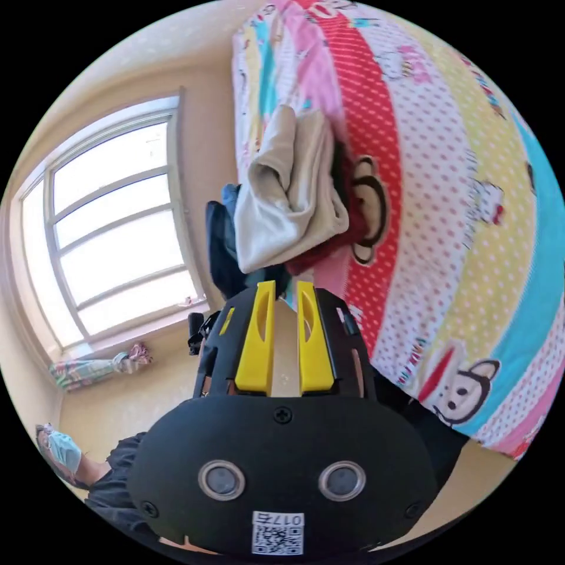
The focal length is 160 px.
<question>What's the camera's distance to pixel (x=262, y=409)?</question>
<answer>4.5 cm</answer>
<question>How far do you reckon pixel (x=253, y=406) is from pixel (x=252, y=425)?</question>
<answer>0.7 cm</answer>
<question>What depth would a depth sensor at the camera report for pixel (x=246, y=428)?</question>
<answer>4.0 cm</answer>
<question>From where this photo was taken, how far away is pixel (x=253, y=406)?</question>
<answer>4.6 cm</answer>
<question>Estimate how far from the lens pixel (x=230, y=425) is.</question>
<answer>4.0 cm</answer>
<question>Check whether the distance from the camera to pixel (x=252, y=425) exceeds 2 cm. (Y/N)</question>
<answer>Y</answer>
